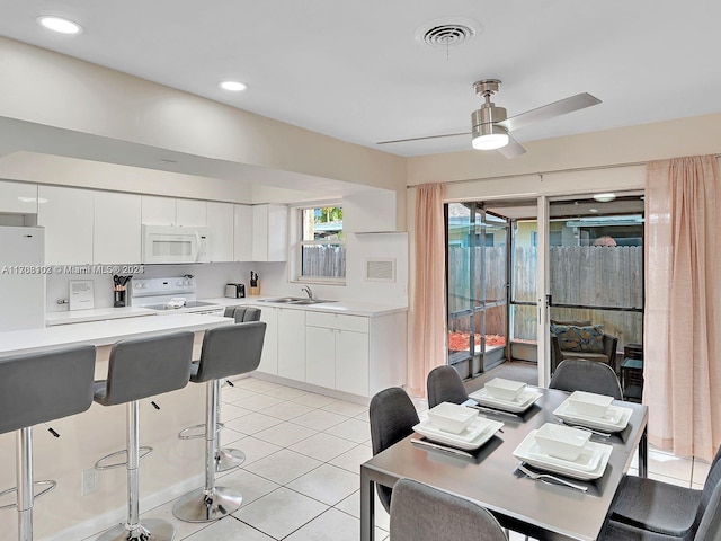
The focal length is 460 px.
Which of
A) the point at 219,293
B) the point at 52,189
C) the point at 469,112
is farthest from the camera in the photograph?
the point at 219,293

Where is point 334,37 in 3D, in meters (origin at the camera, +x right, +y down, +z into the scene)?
(-0.13, -1.12, 2.21)

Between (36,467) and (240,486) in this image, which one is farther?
(240,486)

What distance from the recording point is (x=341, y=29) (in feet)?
6.98

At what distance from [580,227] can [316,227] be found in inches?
130

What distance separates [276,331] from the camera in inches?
213

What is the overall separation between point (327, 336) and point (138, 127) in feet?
9.50

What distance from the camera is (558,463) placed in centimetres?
160

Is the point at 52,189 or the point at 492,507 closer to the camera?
the point at 492,507

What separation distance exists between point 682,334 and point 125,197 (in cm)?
515

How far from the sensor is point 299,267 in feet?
20.4

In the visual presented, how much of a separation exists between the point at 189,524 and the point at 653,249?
378 cm

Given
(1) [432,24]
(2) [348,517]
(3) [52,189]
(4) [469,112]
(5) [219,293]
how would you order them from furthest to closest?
(5) [219,293] > (3) [52,189] > (4) [469,112] > (2) [348,517] > (1) [432,24]

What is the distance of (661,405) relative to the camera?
140 inches

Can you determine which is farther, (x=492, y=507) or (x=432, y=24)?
(x=432, y=24)

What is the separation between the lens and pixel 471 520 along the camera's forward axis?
1.20m

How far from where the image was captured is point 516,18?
201cm

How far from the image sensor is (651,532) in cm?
174

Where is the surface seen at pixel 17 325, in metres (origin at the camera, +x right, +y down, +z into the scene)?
(-2.76, 0.44, 3.70)

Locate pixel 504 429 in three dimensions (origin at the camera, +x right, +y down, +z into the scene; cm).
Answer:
(63, 70, 203)

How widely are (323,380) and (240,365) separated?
2.26 meters

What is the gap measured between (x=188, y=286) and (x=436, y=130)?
11.8 ft

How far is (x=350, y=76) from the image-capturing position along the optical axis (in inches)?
105
